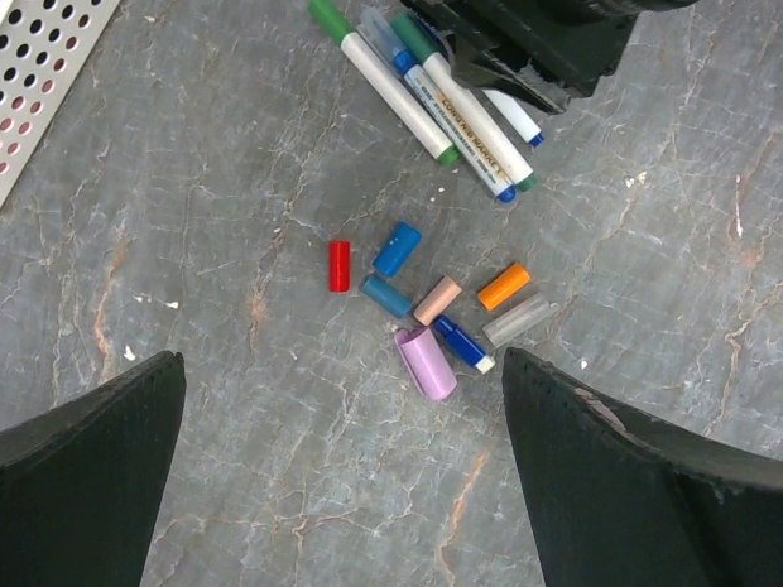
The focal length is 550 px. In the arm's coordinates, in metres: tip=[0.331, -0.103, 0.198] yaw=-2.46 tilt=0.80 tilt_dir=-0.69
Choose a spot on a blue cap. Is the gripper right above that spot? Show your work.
Blue cap: pixel (397, 249)
Going straight down, the gripper lands at: (402, 294)
Gap right in the image ~ -0.002 m
Gap up in the image ~ 0.028 m
Image right, in the arm's axes = (cos(yaw), sin(yaw)) = (cos(-2.46), sin(-2.46)) = (-0.777, -0.630)
Image up, in the arm's axes = (-sin(yaw), cos(yaw)) = (0.630, -0.777)
Move = gap right * image right + gap up * image up = -0.002 * (-0.777, -0.630) + 0.028 * (0.630, -0.777) = (0.019, -0.020) m
New position = tip + move = (0.331, -0.103) + (0.019, -0.020) = (0.350, -0.123) m
Length of the move = sqrt(0.019**2 + (-0.020)**2) = 0.028 m
Lined up (within 0.02 m)? 0.028 >= 0.02, so no
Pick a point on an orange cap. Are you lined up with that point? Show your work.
Orange cap: pixel (512, 278)
Going straight down, the gripper lands at: (402, 294)
Gap right in the image ~ 0.063 m
Gap up in the image ~ 0.011 m
Image right, in the arm's axes = (cos(yaw), sin(yaw)) = (cos(-2.46), sin(-2.46)) = (-0.777, -0.630)
Image up, in the arm's axes = (-sin(yaw), cos(yaw)) = (0.630, -0.777)
Move = gap right * image right + gap up * image up = 0.063 * (-0.777, -0.630) + 0.011 * (0.630, -0.777) = (-0.042, -0.048) m
New position = tip + move = (0.331, -0.103) + (-0.042, -0.048) = (0.289, -0.151) m
Length of the move = sqrt((-0.042)**2 + (-0.048)**2) = 0.064 m
Lined up (within 0.02 m)? 0.064 >= 0.02, so no
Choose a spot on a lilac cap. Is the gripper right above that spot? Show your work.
Lilac cap: pixel (423, 356)
Going straight down, the gripper lands at: (402, 294)
Gap right in the image ~ 0.014 m
Gap up in the image ~ -0.034 m
Image right, in the arm's axes = (cos(yaw), sin(yaw)) = (cos(-2.46), sin(-2.46)) = (-0.777, -0.630)
Image up, in the arm's axes = (-sin(yaw), cos(yaw)) = (0.630, -0.777)
Move = gap right * image right + gap up * image up = 0.014 * (-0.777, -0.630) + (-0.034) * (0.630, -0.777) = (-0.032, 0.018) m
New position = tip + move = (0.331, -0.103) + (-0.032, 0.018) = (0.299, -0.085) m
Length of the move = sqrt((-0.032)**2 + 0.018**2) = 0.037 m
Lined up (within 0.02 m)? 0.037 >= 0.02, so no
